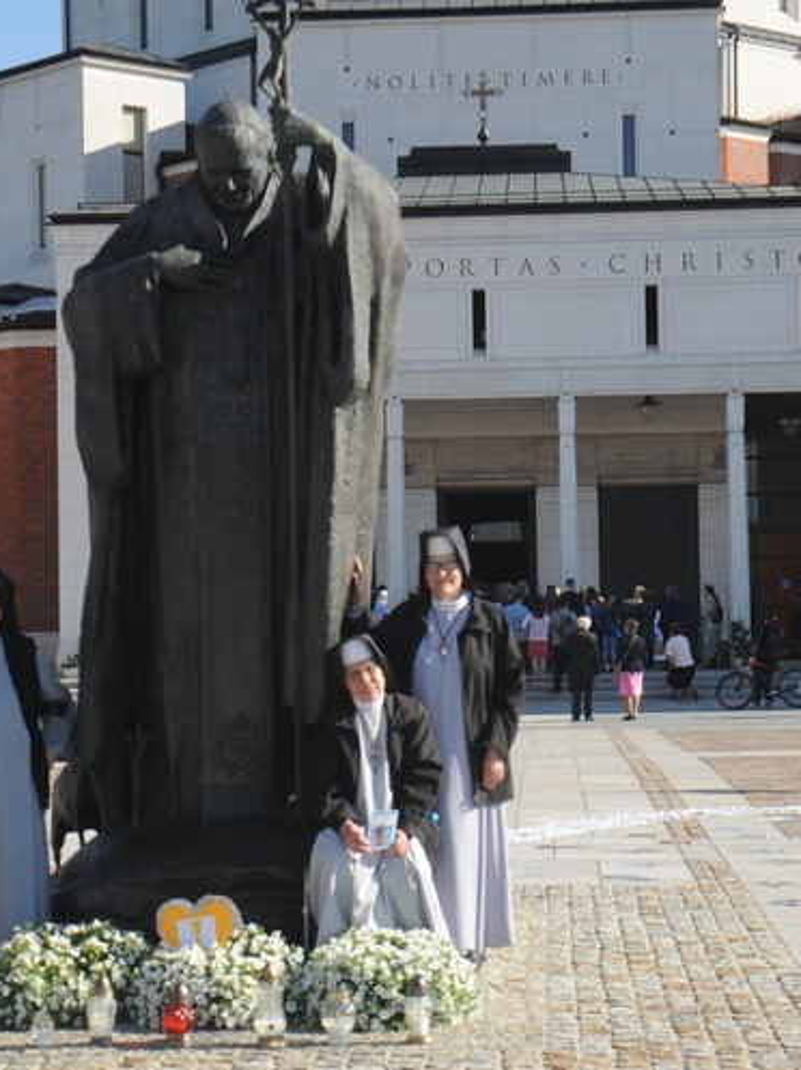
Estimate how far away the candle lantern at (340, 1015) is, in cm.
939.8
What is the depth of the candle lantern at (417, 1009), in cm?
939.8
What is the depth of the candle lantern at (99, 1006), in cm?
946.9
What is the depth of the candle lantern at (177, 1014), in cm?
937.5
